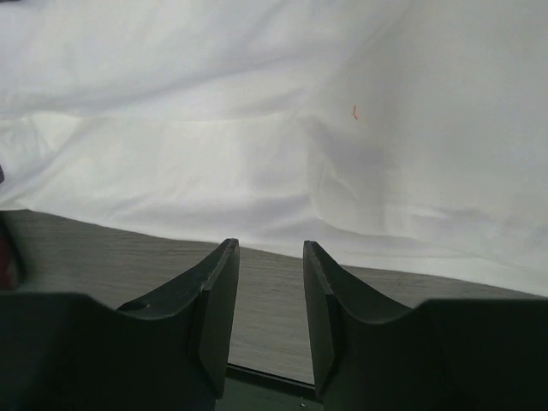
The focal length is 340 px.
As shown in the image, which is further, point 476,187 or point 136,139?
point 136,139

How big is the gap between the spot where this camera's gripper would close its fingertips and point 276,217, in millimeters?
106

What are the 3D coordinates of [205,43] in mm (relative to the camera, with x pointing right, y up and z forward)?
(-47, 110, 227)

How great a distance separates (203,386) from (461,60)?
7.26 inches

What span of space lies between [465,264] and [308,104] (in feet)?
0.450

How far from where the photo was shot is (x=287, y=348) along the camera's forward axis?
0.974 ft

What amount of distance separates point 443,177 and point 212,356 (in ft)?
0.532

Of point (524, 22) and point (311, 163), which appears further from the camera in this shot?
point (311, 163)

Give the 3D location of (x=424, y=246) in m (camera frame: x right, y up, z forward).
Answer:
(0.093, -0.026, 0.210)

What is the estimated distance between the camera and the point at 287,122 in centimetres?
22.4

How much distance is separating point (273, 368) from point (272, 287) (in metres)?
0.092

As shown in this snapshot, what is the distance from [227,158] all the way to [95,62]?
0.151 meters

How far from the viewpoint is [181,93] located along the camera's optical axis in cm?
25.0

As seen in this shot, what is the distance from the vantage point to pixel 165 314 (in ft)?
0.202

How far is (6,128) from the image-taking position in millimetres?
398

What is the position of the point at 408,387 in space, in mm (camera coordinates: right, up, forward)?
(17, -23, 41)

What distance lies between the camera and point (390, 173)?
20.4 cm

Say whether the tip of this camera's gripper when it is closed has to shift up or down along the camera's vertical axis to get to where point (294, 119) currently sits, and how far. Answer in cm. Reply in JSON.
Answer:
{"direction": "up", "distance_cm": 7.4}

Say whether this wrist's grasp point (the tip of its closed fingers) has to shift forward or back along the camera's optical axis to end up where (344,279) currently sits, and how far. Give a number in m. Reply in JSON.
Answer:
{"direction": "back", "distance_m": 0.055}

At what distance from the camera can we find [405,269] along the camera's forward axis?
0.723ft

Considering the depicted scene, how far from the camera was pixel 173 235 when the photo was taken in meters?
0.315

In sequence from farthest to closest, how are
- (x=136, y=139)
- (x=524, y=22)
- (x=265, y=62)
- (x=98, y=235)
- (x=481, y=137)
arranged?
1. (x=98, y=235)
2. (x=136, y=139)
3. (x=265, y=62)
4. (x=481, y=137)
5. (x=524, y=22)

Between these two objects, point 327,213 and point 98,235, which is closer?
point 327,213

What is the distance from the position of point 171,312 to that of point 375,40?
180 millimetres

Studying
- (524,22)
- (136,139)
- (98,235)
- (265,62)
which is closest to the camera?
(524,22)

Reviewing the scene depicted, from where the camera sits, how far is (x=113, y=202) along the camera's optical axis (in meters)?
0.343

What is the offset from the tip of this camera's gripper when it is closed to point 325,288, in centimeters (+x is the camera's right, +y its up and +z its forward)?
(1.6, -0.4, -6.1)
